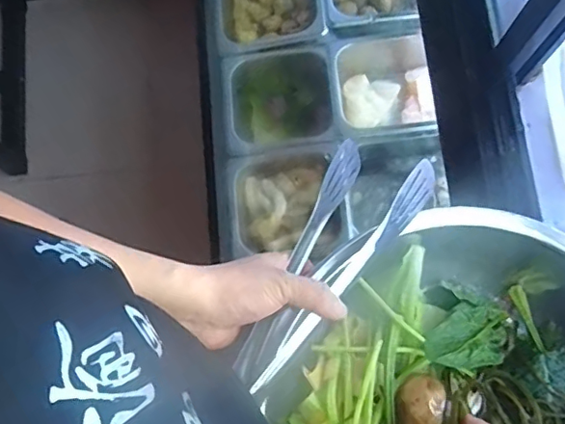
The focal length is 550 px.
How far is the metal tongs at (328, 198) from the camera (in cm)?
44.3
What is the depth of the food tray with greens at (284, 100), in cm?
90.3
